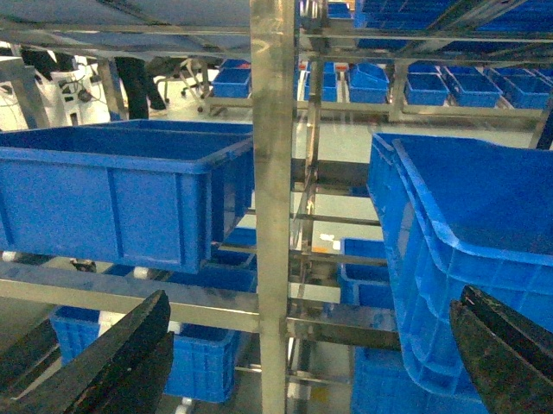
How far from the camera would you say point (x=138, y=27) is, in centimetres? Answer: It's about 53.8 centimetres away.
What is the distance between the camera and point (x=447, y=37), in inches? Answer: It's roughly 22.2 inches from the lens.
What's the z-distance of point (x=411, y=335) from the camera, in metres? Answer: That's 0.354 metres.
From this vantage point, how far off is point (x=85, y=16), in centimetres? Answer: About 49.8 centimetres from the camera.
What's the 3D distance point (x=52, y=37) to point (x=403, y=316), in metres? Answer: It's about 0.833 metres.
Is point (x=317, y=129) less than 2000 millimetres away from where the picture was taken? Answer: yes
